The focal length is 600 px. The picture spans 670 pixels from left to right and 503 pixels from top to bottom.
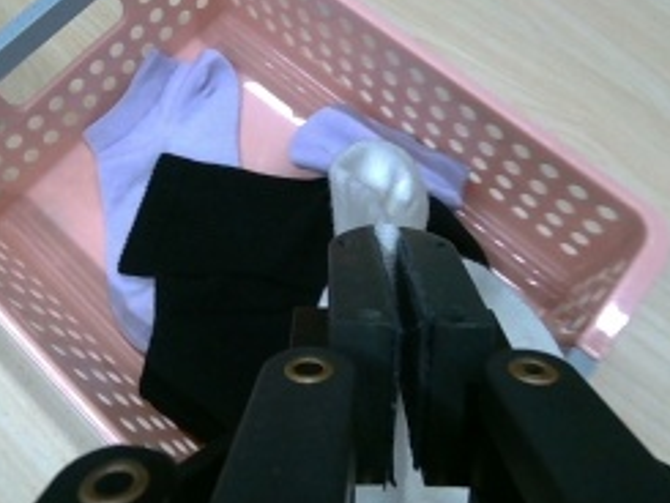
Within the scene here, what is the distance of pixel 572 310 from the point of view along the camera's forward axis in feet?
0.87

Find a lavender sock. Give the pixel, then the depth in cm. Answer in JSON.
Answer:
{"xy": [168, 140], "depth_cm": 34.7}

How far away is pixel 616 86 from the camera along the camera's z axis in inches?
13.69

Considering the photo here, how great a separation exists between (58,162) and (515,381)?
340mm

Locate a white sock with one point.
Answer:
[378, 187]

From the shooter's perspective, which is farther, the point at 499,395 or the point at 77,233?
the point at 77,233

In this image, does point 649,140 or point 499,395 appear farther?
point 649,140

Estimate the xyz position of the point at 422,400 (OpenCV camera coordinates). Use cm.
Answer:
(1.2, 2.0, 8.1)

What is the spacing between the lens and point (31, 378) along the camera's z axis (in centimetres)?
31.7

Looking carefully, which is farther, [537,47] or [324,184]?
[537,47]

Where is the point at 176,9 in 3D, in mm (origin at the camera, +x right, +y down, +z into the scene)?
(-92, -141, 343)

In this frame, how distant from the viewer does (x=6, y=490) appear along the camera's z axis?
30.1cm

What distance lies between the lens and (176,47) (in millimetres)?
362

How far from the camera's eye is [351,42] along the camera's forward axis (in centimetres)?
29.7

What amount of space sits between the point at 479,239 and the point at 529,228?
2.7 cm

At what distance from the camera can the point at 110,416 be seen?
0.23 m

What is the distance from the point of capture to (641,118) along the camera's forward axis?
34.1 cm

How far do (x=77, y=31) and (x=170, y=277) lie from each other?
0.637ft

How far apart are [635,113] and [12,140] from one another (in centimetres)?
35.3
